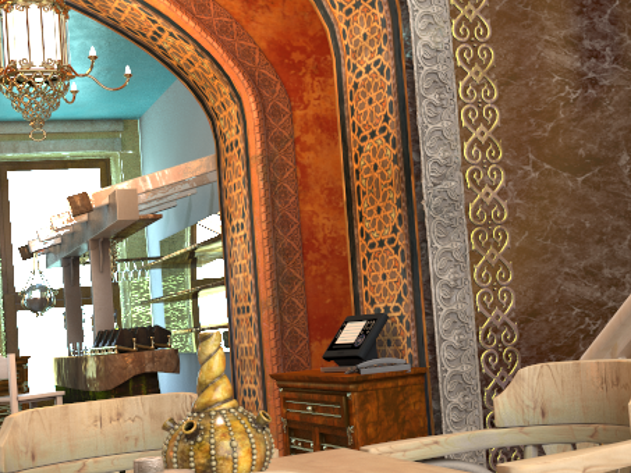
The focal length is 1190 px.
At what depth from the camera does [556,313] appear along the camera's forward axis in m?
6.63

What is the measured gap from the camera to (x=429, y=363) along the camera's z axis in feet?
20.9

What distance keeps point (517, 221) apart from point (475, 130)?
1.88 feet

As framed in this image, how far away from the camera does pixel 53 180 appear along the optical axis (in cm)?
1688

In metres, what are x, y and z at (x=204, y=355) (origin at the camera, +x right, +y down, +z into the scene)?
(-0.22, 0.25, 2.49)

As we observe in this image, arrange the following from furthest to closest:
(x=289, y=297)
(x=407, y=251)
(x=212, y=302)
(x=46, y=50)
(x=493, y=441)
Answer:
(x=212, y=302), (x=289, y=297), (x=46, y=50), (x=407, y=251), (x=493, y=441)

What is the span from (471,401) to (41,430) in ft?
10.7

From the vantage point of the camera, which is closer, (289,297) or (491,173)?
(491,173)

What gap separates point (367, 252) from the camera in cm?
717

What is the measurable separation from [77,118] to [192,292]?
4818 mm

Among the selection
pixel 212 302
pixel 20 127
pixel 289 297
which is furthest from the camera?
pixel 20 127

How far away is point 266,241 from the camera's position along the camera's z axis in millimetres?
9391

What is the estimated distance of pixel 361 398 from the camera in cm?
632

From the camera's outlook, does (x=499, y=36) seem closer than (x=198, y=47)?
Yes

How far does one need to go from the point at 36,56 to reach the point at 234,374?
3538mm

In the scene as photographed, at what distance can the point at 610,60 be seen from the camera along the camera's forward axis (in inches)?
272

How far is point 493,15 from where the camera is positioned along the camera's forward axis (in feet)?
21.9

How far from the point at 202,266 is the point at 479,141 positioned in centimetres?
744

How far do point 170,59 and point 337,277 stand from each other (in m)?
2.41

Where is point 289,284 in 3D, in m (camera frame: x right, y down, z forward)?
(-0.18, 0.38, 9.49)

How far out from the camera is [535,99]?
22.0 ft

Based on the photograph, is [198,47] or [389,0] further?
[198,47]

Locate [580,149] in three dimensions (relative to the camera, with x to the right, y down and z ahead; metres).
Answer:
(1.54, -0.51, 6.78)
